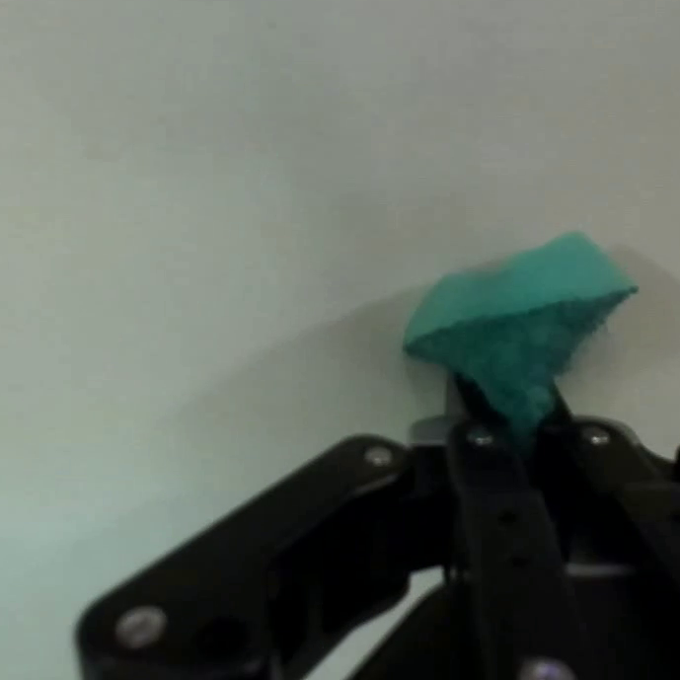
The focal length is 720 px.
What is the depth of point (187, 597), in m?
0.088
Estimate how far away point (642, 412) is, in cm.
18.5
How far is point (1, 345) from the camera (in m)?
0.161
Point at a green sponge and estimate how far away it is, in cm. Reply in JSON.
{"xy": [523, 305], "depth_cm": 14.4}
